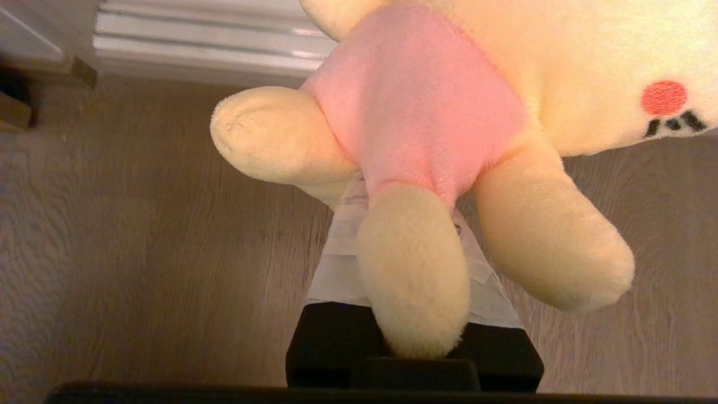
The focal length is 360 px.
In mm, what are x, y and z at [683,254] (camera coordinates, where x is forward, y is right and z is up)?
(653, 591, -93)

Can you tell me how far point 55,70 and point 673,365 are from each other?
3.876 feet

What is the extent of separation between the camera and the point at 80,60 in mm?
605

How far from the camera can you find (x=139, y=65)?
0.624 meters

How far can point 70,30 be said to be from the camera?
544 mm

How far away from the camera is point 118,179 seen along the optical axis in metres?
0.625

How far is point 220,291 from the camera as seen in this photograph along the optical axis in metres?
0.608

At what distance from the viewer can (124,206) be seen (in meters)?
0.620

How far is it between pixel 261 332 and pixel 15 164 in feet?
1.702

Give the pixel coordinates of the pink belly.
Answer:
(426, 95)

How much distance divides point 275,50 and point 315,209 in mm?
273

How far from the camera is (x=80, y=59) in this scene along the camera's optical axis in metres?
0.605

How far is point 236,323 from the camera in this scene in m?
0.602

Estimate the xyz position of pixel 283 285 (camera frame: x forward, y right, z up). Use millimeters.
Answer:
(614, -132, -139)

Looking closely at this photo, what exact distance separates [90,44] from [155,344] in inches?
19.76
